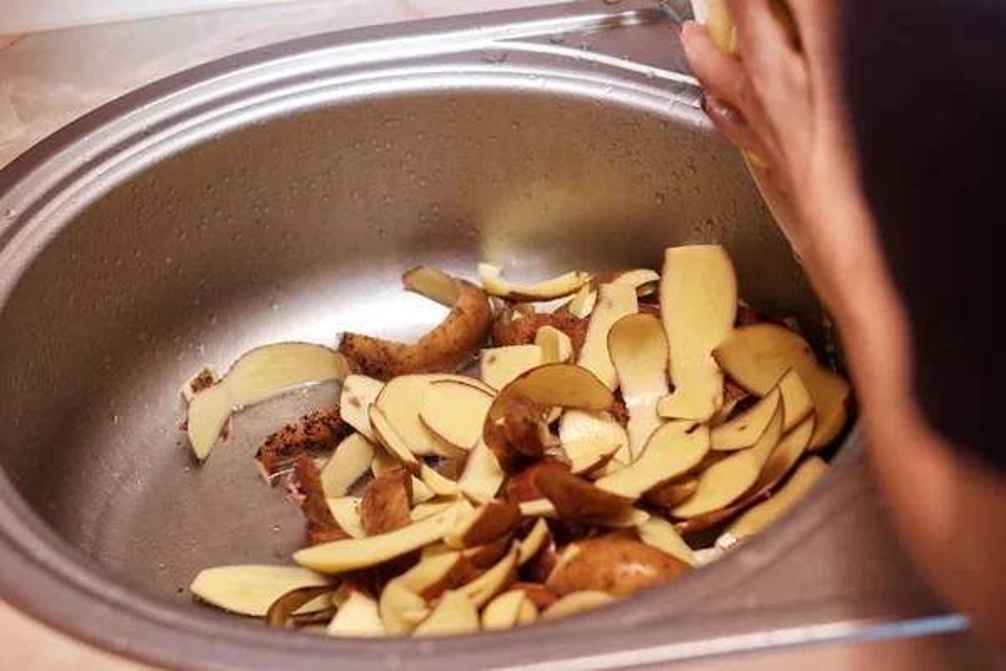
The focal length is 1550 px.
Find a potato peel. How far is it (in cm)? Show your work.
Position in the image: (259, 384)
Opposite edges: (186, 425), (327, 348)
Size in pixels = √((327 − 186)² + (425 − 348)²) = 161 px
Actual size ≈ 7.5 cm
Depth = focal length × actual size / size in pixels = 1550 × 7.5 / 161 = 72.2 cm
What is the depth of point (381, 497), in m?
0.605
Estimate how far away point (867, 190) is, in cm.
46.5
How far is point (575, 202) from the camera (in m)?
0.753
